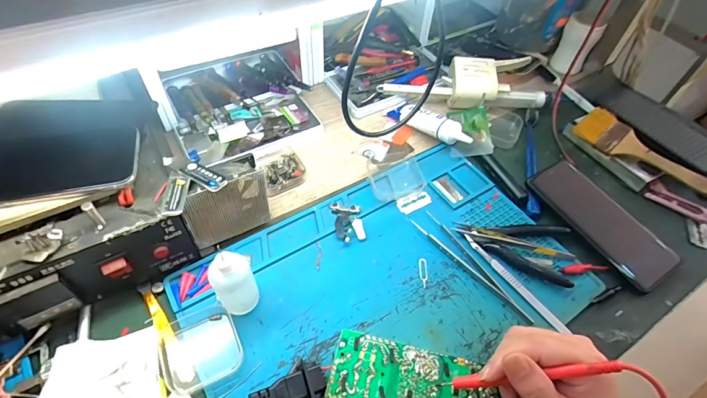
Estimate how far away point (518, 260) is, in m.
0.406
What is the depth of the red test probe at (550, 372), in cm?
27.3
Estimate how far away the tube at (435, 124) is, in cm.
51.8
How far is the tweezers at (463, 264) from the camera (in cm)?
39.6
